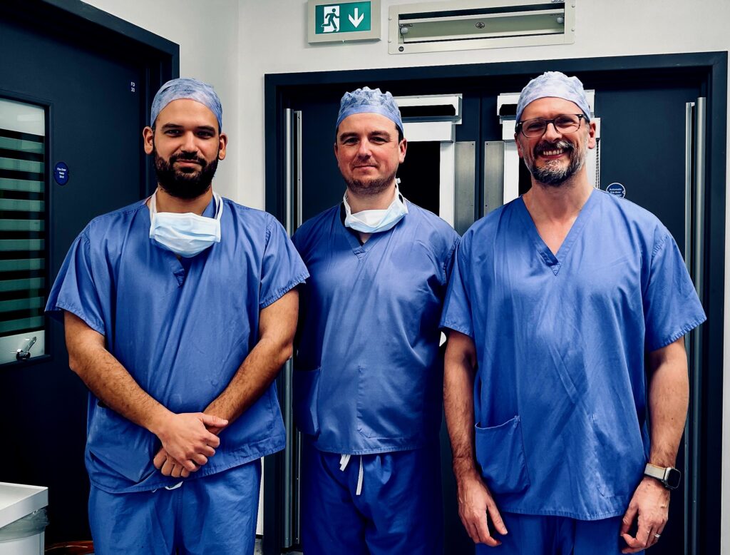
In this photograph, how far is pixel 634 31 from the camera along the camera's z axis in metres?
2.08

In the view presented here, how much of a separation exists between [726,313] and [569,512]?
1205 millimetres

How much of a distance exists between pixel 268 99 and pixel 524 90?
124 centimetres

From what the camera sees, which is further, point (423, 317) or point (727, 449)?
point (727, 449)

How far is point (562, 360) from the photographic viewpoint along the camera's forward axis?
1213mm

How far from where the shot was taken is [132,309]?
130cm

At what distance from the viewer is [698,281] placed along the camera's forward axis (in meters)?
2.10

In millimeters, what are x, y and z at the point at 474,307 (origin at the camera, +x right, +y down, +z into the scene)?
(222, 61, 1322)

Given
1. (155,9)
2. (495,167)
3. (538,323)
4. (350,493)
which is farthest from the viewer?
(495,167)

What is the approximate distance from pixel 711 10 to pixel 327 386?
66.4 inches

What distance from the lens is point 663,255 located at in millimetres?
1239

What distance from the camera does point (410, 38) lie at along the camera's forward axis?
225 cm

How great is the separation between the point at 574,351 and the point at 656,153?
1254mm

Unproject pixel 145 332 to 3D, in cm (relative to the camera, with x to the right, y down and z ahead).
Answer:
(-44, 11, 130)

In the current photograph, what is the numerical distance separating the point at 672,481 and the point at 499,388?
13.6 inches

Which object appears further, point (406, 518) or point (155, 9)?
point (155, 9)

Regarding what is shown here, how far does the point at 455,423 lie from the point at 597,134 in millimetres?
1296

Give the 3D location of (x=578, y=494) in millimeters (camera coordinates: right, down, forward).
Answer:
(392, 398, 1195)

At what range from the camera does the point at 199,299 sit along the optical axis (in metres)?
1.31

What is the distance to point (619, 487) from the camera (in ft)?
3.94

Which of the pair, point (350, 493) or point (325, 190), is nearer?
point (350, 493)

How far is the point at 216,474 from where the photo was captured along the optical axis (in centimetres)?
131

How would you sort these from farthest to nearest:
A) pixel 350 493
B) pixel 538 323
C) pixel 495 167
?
pixel 495 167 > pixel 350 493 > pixel 538 323
